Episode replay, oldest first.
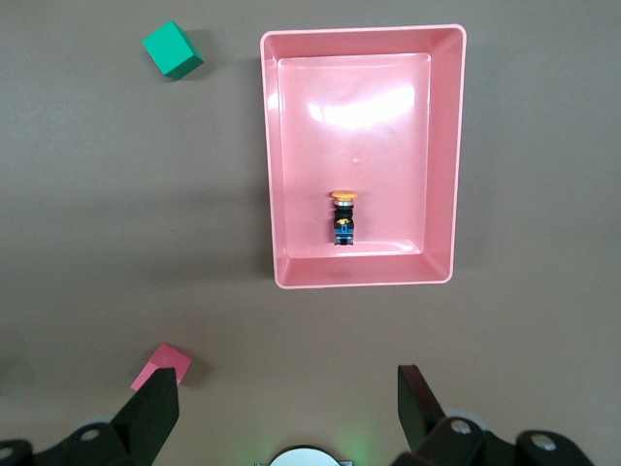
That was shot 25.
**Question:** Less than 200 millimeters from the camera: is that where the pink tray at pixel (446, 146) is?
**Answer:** No.

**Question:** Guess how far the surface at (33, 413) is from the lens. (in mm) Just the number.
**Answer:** 683

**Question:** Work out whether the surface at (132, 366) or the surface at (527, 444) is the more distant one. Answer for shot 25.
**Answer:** surface at (132, 366)

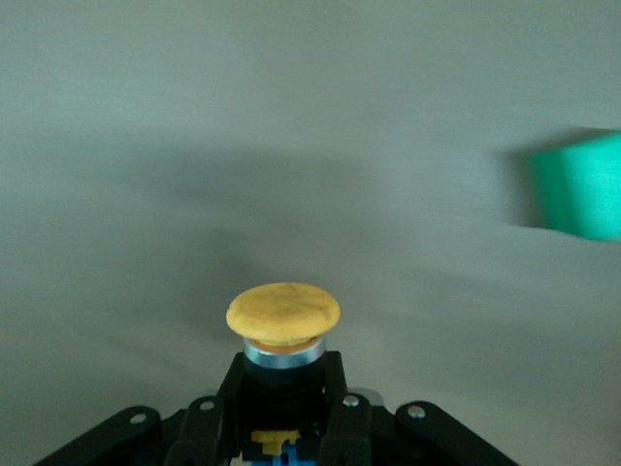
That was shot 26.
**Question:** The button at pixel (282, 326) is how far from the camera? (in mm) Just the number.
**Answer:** 124

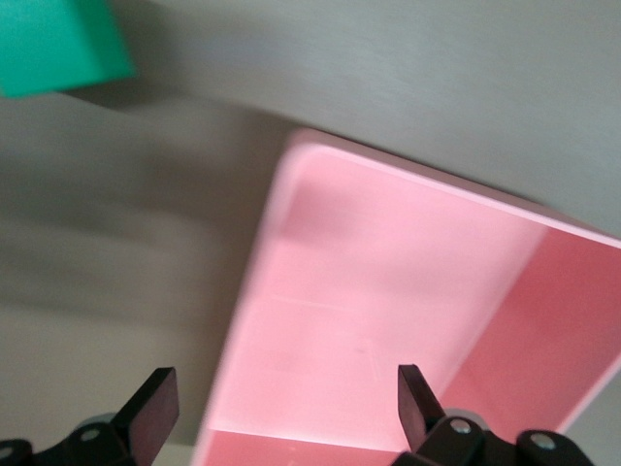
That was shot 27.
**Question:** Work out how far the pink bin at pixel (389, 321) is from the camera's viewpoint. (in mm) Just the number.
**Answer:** 328

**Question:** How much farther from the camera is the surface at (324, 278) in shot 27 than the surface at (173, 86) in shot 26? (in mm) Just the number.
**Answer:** 53

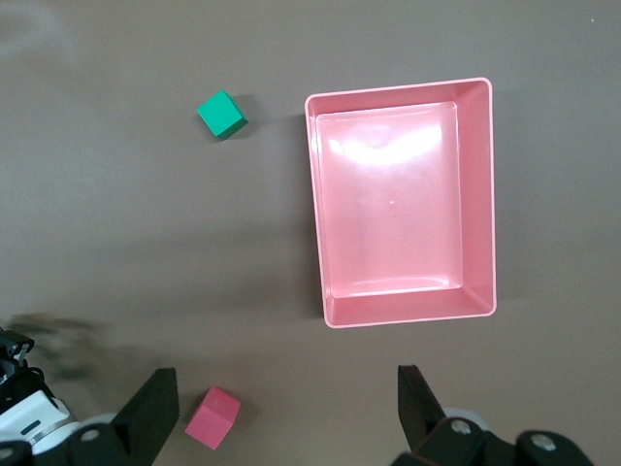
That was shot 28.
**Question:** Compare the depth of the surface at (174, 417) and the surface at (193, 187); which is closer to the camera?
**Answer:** surface at (174, 417)

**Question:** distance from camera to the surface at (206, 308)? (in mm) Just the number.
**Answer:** 642

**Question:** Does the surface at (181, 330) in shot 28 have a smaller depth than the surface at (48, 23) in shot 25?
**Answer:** No.

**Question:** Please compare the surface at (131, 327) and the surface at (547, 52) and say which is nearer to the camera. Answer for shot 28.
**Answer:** surface at (547, 52)

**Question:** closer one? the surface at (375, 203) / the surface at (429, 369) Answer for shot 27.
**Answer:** surface at (375, 203)

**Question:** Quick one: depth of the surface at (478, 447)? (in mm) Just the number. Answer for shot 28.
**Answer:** 96

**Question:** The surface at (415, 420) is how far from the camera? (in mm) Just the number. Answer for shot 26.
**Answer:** 105

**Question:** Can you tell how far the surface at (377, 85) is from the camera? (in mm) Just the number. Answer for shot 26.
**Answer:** 234

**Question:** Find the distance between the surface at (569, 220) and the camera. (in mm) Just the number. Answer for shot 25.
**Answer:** 588

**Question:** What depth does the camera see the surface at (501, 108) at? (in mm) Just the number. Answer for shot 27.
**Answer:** 258

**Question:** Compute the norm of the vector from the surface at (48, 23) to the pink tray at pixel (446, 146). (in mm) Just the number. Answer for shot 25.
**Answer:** 572

